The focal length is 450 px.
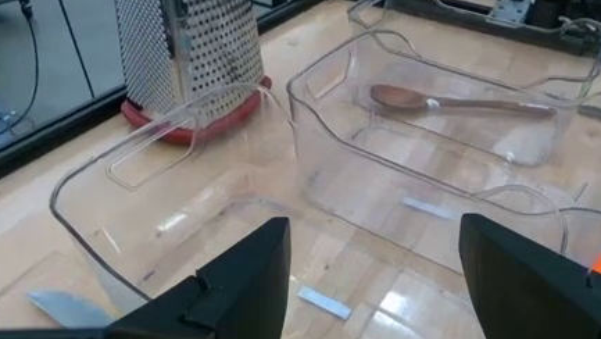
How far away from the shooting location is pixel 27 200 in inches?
16.13

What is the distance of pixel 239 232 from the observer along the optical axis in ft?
1.249

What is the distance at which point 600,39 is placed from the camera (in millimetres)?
635

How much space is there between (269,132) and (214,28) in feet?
0.408

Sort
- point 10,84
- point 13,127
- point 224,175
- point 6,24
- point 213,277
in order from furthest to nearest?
point 6,24, point 10,84, point 13,127, point 224,175, point 213,277

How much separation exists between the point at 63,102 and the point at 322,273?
2238 millimetres

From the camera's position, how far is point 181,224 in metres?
0.388

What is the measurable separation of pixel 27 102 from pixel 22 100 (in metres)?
0.030

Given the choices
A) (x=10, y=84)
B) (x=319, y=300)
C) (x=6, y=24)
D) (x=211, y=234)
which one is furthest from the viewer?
(x=6, y=24)

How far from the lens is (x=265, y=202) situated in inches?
16.09

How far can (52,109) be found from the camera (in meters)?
2.166

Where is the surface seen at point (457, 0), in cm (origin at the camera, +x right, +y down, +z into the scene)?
(29.7, -31.9, 82.0)

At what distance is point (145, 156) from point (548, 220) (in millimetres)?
374

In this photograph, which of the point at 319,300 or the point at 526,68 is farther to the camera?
the point at 526,68

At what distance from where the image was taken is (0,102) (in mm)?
2224

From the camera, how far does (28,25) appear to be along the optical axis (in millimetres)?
2910

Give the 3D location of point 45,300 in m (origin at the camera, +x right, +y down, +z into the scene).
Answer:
(-0.179, 0.092, 0.330)

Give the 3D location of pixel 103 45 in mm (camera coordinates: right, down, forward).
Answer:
(-1163, -736, 2701)

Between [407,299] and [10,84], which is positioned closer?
[407,299]

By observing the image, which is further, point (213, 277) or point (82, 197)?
point (82, 197)

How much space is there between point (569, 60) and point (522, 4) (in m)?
0.129

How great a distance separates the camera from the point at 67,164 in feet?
1.473

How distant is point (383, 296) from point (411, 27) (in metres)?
0.513
